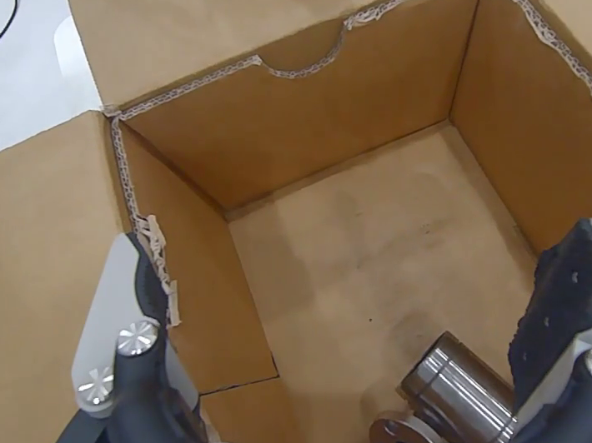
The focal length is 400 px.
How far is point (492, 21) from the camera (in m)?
0.230
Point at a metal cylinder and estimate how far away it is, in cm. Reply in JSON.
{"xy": [452, 390], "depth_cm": 24.4}
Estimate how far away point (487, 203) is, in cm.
32.6
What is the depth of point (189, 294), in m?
0.203
